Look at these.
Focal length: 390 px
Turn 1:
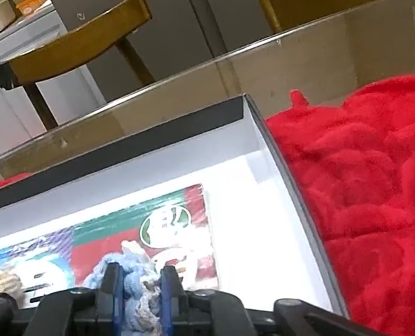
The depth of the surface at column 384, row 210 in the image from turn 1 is 18.3cm.
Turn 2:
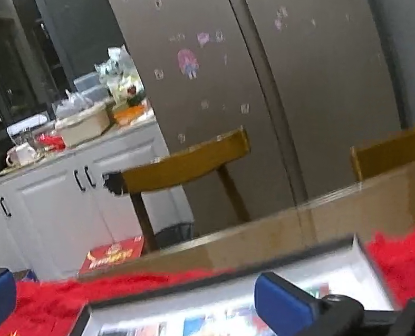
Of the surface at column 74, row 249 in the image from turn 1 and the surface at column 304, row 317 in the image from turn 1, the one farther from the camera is the surface at column 74, row 249 in the image from turn 1.
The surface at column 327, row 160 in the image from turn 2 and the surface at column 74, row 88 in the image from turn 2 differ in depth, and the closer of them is the surface at column 327, row 160 in the image from turn 2.
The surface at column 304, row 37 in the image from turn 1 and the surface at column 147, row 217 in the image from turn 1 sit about 29.8cm from each other.
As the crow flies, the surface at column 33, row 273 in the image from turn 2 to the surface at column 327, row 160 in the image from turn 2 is 165.8cm.
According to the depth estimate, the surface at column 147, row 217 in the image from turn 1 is 22.7cm from the camera.
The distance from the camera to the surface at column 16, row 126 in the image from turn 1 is 167.2cm.
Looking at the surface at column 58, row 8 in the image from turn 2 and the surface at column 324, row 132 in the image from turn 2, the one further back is the surface at column 58, row 8 in the image from turn 2.
